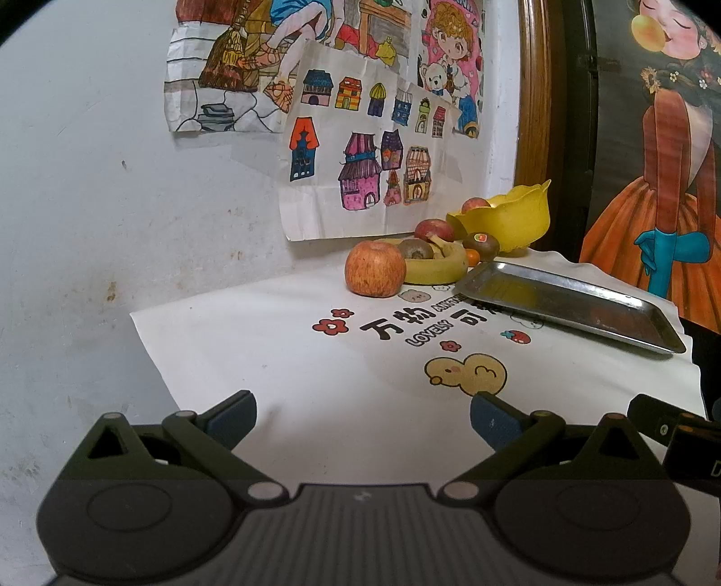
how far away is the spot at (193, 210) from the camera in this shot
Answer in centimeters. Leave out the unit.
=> 30.0
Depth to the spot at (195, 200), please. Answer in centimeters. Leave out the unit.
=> 29.8
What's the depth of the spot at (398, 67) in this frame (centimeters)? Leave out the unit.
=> 41.7
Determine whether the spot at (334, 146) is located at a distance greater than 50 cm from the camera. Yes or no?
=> no
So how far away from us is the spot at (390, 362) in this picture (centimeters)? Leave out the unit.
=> 25.6
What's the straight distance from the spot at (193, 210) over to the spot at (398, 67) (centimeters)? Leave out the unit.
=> 37.8
